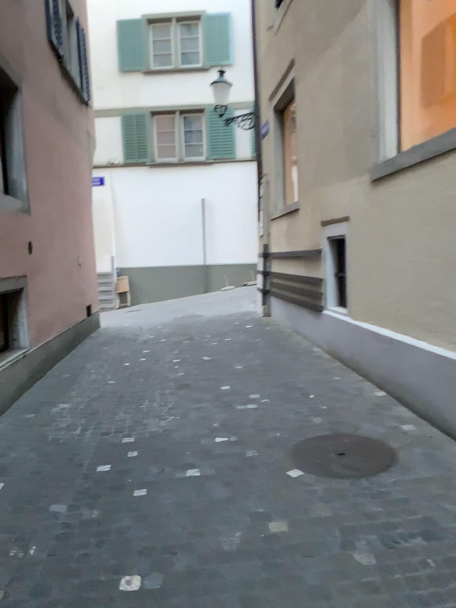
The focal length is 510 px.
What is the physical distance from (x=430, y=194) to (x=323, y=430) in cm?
194

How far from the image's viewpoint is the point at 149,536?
2555 millimetres

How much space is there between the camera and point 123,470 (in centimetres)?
333

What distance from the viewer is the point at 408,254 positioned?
13.8 feet

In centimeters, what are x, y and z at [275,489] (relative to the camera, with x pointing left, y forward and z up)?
(-28, 295, -112)

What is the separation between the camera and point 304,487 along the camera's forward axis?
2.96m

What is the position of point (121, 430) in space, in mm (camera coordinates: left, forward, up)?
(850, 4062, -1064)

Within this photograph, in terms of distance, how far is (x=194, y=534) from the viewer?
2.55m

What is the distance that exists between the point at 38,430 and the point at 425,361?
3108mm

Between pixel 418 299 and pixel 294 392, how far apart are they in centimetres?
145

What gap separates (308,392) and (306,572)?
2623mm

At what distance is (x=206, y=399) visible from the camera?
4.77m

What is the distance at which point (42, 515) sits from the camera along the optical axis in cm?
280

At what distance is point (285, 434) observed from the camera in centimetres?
376

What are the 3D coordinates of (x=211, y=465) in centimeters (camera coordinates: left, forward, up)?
(10, 332, -110)

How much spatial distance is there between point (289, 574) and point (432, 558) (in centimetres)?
64

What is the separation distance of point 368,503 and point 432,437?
1062 millimetres

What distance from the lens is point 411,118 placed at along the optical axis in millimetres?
4438
